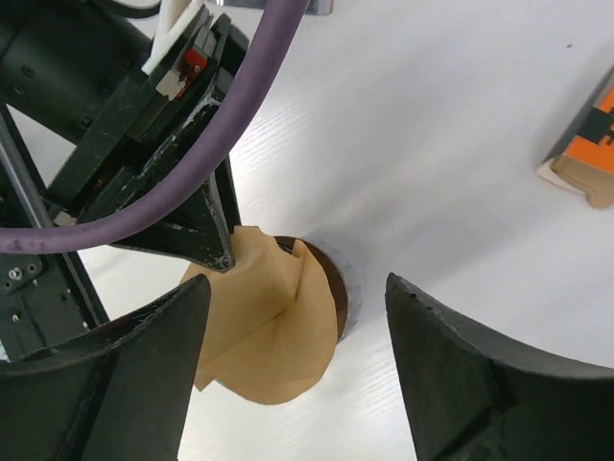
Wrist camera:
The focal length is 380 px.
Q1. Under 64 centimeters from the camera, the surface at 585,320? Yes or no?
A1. yes

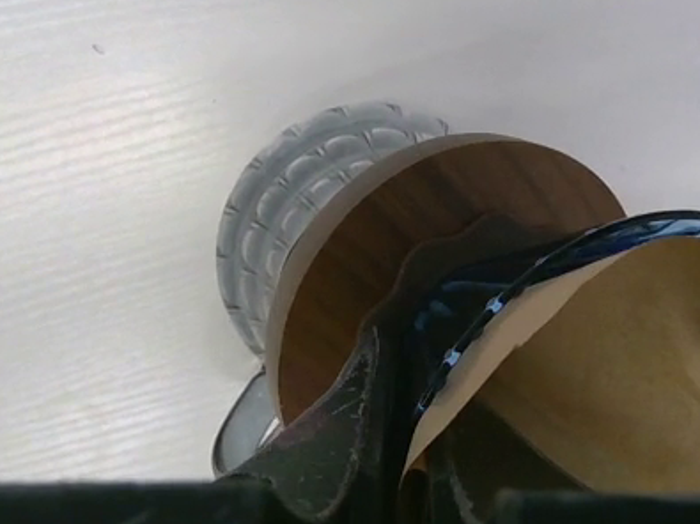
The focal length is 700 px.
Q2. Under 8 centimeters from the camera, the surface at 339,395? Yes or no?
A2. no

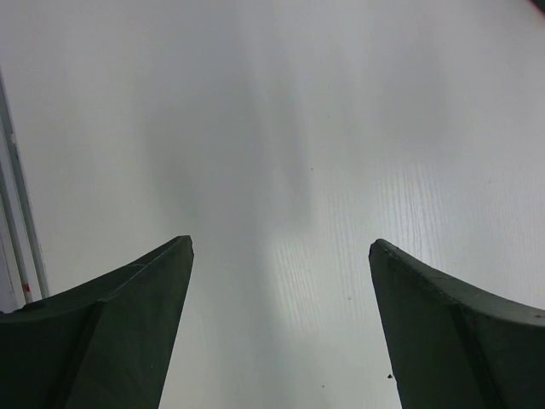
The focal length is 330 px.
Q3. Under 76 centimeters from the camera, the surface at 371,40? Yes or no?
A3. yes

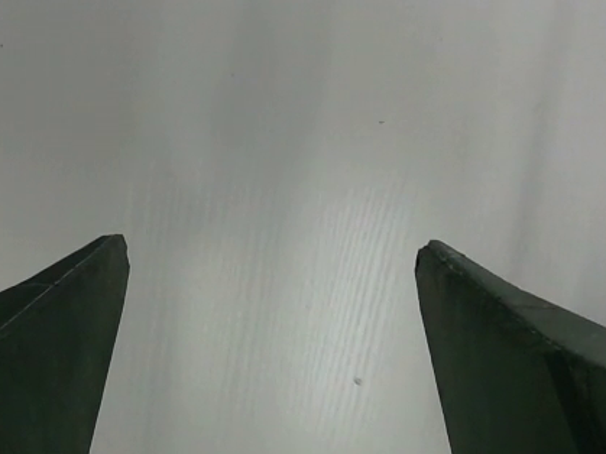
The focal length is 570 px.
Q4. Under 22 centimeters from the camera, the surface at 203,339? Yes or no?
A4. no

